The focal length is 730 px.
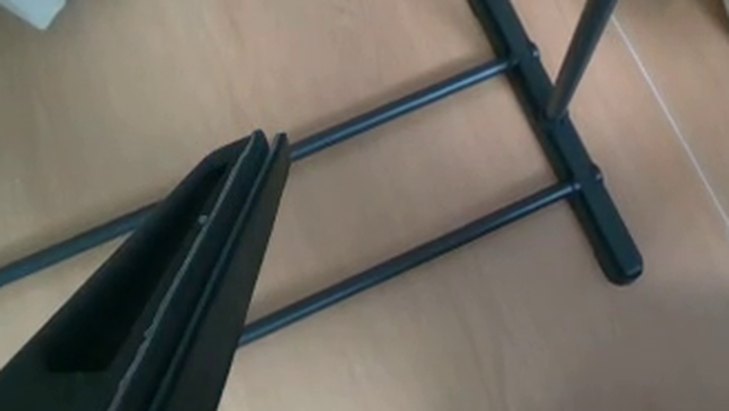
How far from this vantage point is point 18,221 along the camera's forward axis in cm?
87.8

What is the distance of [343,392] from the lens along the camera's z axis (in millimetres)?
798

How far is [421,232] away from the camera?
2.715 ft

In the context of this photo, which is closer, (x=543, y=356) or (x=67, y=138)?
(x=543, y=356)

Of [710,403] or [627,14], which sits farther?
[627,14]

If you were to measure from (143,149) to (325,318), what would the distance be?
0.940 feet

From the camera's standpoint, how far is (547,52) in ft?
2.820

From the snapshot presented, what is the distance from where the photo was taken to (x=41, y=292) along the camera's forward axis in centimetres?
85.9

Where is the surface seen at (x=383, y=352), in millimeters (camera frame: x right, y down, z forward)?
(23, 158, 802)

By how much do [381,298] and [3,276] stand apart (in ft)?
1.303

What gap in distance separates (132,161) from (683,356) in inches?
25.89

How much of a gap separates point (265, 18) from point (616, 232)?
48.8cm

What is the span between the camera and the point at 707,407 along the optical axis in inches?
29.49

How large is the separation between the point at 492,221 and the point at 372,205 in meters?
0.138

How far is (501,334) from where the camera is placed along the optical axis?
0.792 meters

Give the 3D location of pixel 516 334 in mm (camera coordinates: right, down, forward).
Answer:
(168, 142, 790)

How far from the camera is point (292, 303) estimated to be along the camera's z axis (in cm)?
82.6

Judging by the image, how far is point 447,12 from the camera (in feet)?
2.905

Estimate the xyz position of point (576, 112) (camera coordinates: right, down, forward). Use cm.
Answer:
(25.3, -11.2, 83.9)

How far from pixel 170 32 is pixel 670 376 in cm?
70.3

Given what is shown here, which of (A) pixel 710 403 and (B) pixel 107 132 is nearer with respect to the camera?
(A) pixel 710 403
